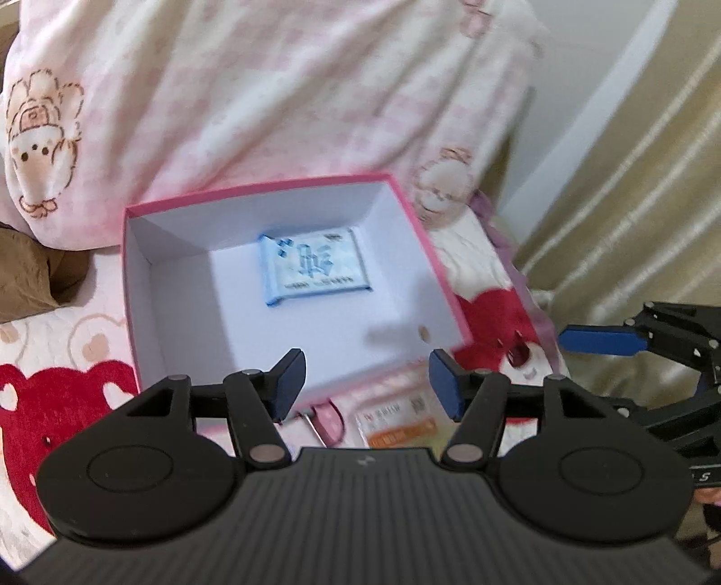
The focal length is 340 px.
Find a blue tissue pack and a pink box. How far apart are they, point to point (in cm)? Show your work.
Blue tissue pack: at (313, 268), depth ≈ 37.5 cm
Pink box: at (429, 254), depth ≈ 33.3 cm
Gap in the image plane ≈ 12.2 cm
Depth gap = 37.5 - 33.3 = 4.2 cm
Total distance = √(gap in the image plane² + depth gap²) = √(12.2² + 4.2²) = 12.9 cm
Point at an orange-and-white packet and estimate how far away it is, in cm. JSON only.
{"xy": [399, 419], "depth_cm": 33.4}
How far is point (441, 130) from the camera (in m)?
0.363
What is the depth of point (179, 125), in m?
0.225
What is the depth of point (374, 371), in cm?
35.5
